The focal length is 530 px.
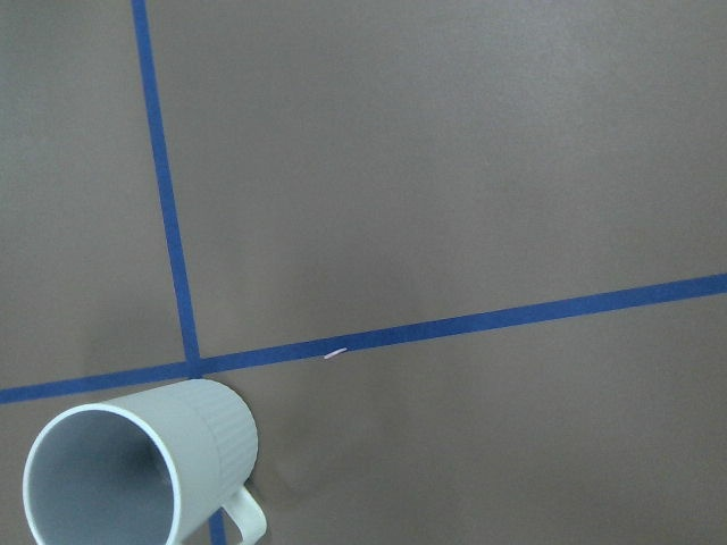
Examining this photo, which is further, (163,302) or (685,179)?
(163,302)

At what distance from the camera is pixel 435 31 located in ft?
1.021

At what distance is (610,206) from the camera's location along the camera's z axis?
0.947ft

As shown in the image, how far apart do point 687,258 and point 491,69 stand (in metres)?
0.150

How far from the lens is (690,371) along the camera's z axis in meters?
0.278

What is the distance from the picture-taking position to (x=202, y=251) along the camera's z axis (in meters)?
0.336

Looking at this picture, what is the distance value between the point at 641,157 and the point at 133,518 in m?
0.343

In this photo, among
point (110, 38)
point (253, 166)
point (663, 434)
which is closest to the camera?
point (663, 434)

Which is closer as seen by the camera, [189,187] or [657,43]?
[657,43]

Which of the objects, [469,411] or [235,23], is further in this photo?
[235,23]

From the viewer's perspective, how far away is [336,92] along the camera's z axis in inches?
12.68

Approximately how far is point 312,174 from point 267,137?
0.126 feet

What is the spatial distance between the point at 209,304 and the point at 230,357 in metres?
0.036

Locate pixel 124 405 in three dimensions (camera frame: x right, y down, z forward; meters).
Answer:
(-0.113, 0.064, 0.247)

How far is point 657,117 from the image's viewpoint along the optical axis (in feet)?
0.936

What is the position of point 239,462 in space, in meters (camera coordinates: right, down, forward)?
(-0.071, 0.108, 0.295)

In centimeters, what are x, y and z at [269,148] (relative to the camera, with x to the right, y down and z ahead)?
(-6.0, -7.7, 33.0)

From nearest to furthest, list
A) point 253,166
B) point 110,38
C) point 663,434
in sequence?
point 663,434 < point 253,166 < point 110,38

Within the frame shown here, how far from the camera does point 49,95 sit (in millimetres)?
363

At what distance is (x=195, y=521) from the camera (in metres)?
0.251

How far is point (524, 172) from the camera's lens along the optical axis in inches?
11.75

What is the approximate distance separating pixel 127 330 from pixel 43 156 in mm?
137

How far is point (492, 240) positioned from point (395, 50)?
128 millimetres
